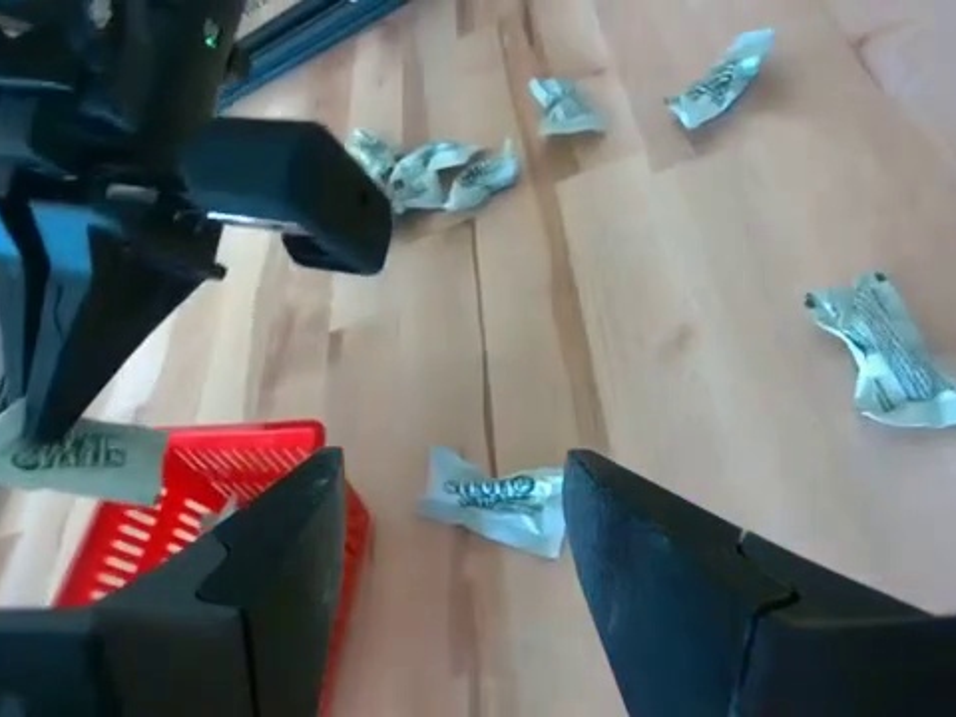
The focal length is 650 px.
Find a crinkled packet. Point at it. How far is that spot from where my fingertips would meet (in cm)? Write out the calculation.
Where the fingertips would meet: at (458, 477), depth ≈ 11.0 cm
Crinkled packet: at (907, 395), depth ≈ 18.6 cm
Forward = object depth - fingertip depth = 18.6 - 11.0 = 7.6 cm
Right of the fingertips ≈ 13.8 cm
Down from the fingertips ≈ -1.0 cm
Straight-line distance = √(forward² + right² + down²) = √(7.6² + 13.8² + (-1.0)²) = 15.8 cm
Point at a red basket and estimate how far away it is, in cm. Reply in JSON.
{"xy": [226, 461], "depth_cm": 27.4}
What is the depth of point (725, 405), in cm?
21.9
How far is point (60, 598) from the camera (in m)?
0.252
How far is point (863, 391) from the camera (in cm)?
19.5
